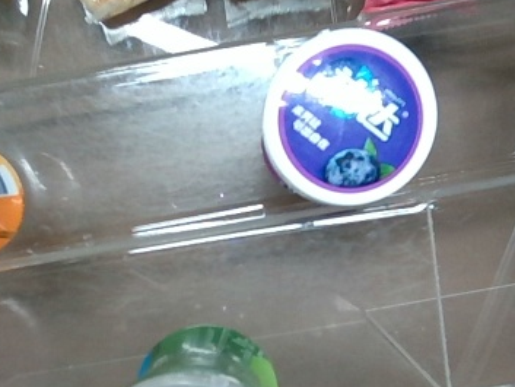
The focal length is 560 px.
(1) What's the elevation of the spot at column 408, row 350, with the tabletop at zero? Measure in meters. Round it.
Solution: 0.15 m.
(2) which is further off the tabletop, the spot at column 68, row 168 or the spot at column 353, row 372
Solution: The spot at column 353, row 372.
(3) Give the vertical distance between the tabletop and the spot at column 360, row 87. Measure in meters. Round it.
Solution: 0.17 m.
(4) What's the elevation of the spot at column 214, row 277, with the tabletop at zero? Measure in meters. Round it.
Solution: 0.15 m.
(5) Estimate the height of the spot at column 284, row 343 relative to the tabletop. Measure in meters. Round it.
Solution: 0.15 m.
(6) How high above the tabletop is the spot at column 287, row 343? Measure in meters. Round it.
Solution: 0.15 m.
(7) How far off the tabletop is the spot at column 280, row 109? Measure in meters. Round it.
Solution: 0.17 m.
